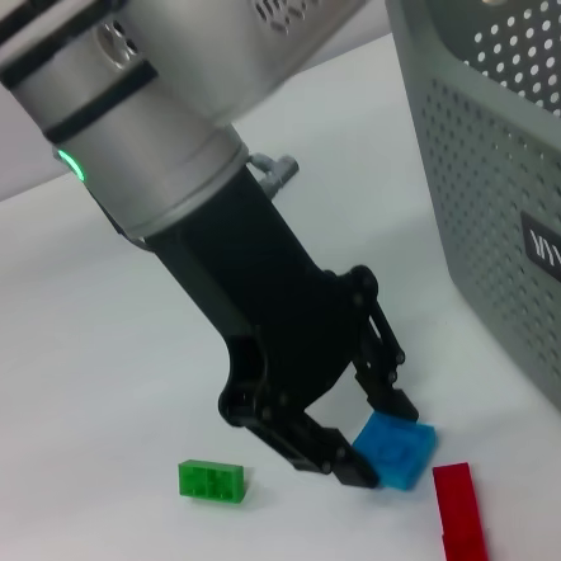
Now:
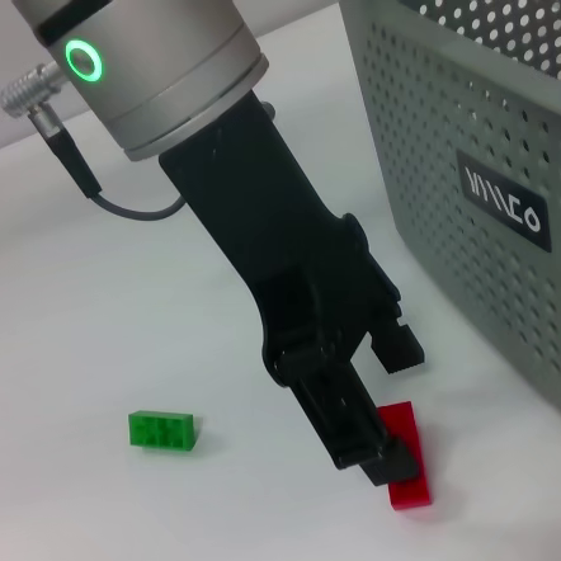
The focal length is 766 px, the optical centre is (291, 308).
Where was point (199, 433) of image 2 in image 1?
[249, 485]
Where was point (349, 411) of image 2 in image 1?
moved
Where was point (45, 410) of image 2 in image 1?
[94, 453]
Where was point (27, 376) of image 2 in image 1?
[77, 417]
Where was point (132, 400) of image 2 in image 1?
[181, 446]
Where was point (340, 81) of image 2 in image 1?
[390, 118]
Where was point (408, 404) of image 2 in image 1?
[464, 465]
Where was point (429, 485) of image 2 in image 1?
[488, 554]
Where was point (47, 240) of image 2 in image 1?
[97, 276]
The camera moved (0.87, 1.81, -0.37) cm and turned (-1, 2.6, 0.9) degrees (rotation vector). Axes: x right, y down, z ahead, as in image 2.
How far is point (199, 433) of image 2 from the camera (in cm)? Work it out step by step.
Same point in image 1: (249, 485)
Lens distortion: small
Corrected for the turn = (249, 485) rotated by (1, -2.6, -0.9) degrees = (217, 472)
Shift in y = 472 - 433 = 39 px
Pixels from centre = 472 - 308 = 164 px
Depth = (focal length * move down - pixels from centre * move ahead) / shift = (766 * 1.81 - 164 * (-0.37)) / 39 = (1386.46 - (-60.68)) / 39 = 1447.14 / 39 = 37.1 cm
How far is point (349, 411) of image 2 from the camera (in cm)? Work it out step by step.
Same point in image 1: it moved, so can't triangulate
Estimated depth ~ 28.9 cm
